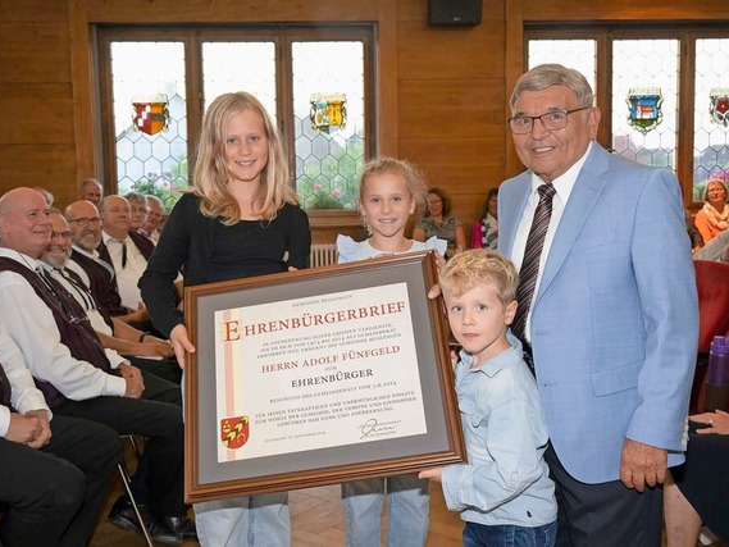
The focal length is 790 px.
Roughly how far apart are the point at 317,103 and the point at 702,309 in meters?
5.88

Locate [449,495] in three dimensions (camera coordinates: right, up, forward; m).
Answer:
(0.19, -0.49, 1.75)

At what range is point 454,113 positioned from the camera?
8.72 meters

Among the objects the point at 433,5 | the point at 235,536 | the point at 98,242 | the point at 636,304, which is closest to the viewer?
the point at 636,304

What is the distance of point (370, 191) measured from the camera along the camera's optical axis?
97.0 inches

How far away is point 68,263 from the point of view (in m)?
4.58

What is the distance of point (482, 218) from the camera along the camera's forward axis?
855 centimetres

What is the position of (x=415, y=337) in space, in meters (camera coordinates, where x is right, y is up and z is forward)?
(0.12, -0.15, 1.88)

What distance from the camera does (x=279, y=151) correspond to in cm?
225

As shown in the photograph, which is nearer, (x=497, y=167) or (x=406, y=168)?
(x=406, y=168)

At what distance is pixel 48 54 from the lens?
327 inches

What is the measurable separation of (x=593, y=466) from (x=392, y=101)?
716 centimetres

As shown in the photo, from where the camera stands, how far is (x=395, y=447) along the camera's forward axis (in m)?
1.77

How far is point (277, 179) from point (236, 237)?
207 millimetres

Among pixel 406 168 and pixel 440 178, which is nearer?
pixel 406 168

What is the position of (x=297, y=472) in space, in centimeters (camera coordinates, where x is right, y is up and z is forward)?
(-15, -45, 179)

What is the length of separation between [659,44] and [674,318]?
8.53 meters

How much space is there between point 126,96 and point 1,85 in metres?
1.26

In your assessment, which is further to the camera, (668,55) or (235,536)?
(668,55)

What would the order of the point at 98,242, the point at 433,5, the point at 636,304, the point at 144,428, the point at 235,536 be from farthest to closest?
the point at 433,5 > the point at 98,242 > the point at 144,428 > the point at 235,536 > the point at 636,304

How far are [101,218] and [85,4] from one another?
3.69 metres

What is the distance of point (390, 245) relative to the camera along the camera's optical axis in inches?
98.8

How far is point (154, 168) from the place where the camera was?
8.81 meters
